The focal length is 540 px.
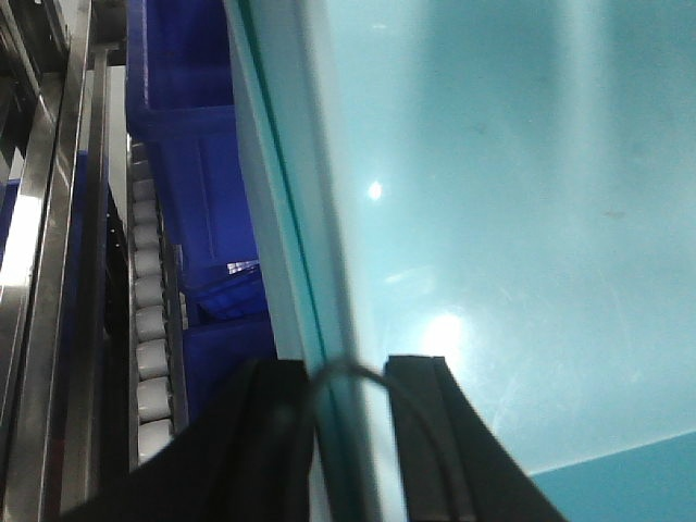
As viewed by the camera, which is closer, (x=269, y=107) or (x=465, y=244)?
(x=269, y=107)

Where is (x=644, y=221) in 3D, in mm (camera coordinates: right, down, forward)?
(133, -7, 232)

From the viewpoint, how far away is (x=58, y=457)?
1.265ft

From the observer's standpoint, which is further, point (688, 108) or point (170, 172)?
point (170, 172)

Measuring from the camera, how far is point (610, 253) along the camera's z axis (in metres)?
0.227

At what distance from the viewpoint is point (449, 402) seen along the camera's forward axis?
92mm

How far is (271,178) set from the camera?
5.58 inches

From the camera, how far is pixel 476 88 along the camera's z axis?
0.720 ft

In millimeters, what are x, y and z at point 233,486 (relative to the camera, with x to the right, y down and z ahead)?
(-14, 35, 75)

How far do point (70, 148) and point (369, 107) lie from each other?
0.464 metres

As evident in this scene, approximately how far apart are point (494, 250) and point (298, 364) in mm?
128

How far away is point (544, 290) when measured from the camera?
0.217m

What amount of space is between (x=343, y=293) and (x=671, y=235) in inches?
7.55

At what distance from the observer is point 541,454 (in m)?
0.217

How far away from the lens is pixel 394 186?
0.211m

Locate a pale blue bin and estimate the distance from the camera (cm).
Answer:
(511, 218), 21.8 cm

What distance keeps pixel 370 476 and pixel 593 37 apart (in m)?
0.208

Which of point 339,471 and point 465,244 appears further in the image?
point 465,244
